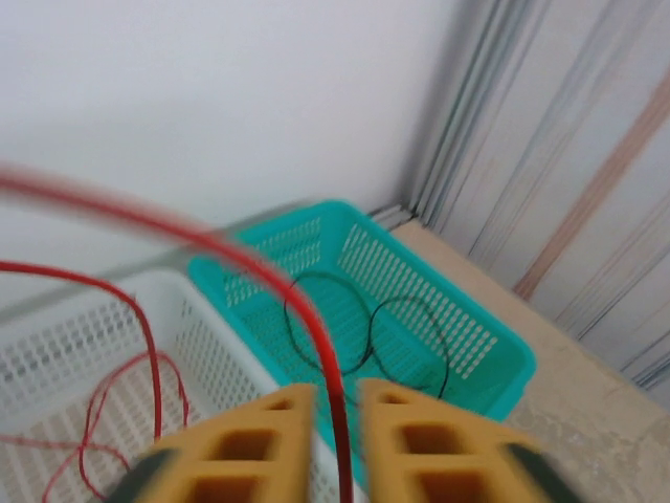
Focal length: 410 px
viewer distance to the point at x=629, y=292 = 615 mm
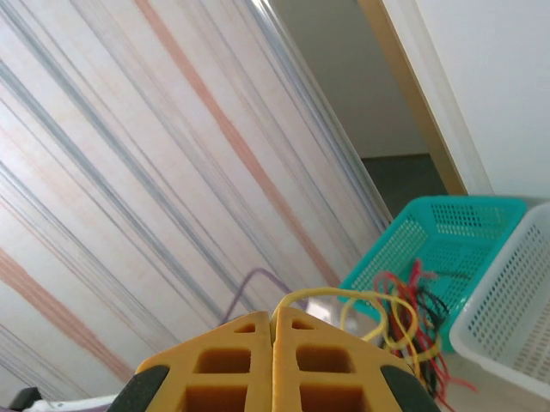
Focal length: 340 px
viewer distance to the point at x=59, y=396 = 683 mm
